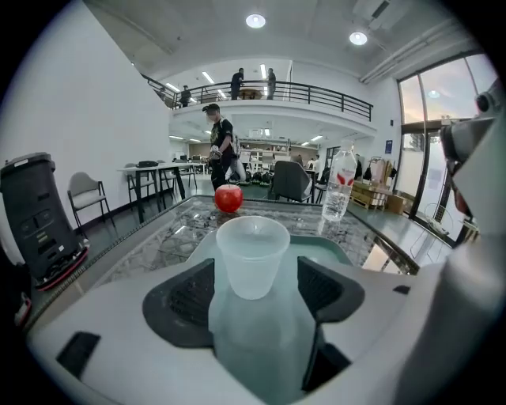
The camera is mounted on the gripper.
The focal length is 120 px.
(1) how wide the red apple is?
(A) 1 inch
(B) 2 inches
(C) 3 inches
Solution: (C) 3 inches
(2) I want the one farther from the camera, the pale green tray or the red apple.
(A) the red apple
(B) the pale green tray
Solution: (A) the red apple
